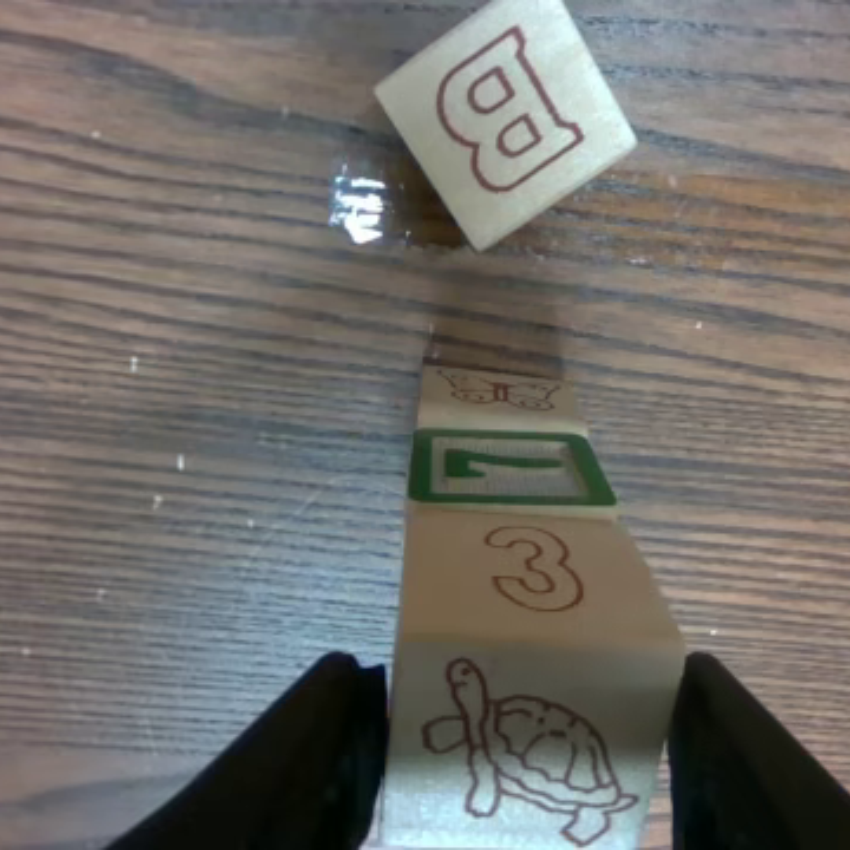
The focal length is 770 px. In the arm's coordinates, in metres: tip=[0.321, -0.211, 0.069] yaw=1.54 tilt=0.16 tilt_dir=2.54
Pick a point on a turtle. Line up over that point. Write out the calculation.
Turtle: pixel (537, 752)
Spot straight below the gripper: (493, 697)
Offset right in the picture ≈ 0.003 m
Offset up in the picture ≈ 0.004 m
Picture right, in the arm's axes = (cos(yaw), sin(yaw)) = (cos(1.54), sin(1.54)) = (0.031, 1.000)
Picture up, in the arm's axes = (-sin(yaw), cos(yaw)) = (-1.000, 0.031)
Move = offset right * picture right + offset up * picture up = 0.003 * (0.031, 1.000) + 0.004 * (-1.000, 0.031) = (-0.004, 0.003) m
New position = tip + move = (0.321, -0.211) + (-0.004, 0.003) = (0.317, -0.208) m
Distance to move = sqrt((-0.004)^2 + 0.003^2) = 0.005 m
Lined up before the move (within 0.02 m)? 0.005 < 0.02, so yes
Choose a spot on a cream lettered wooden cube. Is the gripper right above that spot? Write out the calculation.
Cream lettered wooden cube: pixel (501, 105)
Spot straight below the gripper: (493, 697)
Offset right in the picture ≈ 0.004 m
Offset up in the picture ≈ 0.072 m
Picture right, in the arm's axes = (cos(yaw), sin(yaw)) = (cos(1.54), sin(1.54)) = (0.031, 1.000)
Picture up, in the arm's axes = (-sin(yaw), cos(yaw)) = (-1.000, 0.031)
Move = offset right * picture right + offset up * picture up = 0.004 * (0.031, 1.000) + 0.072 * (-1.000, 0.031) = (-0.072, 0.006) m
New position = tip + move = (0.321, -0.211) + (-0.072, 0.006) = (0.249, -0.205) m
Distance to move = sqrt((-0.072)^2 + 0.006^2) = 0.072 m
Lined up (within 0.02 m)? 0.072 >= 0.02, so no
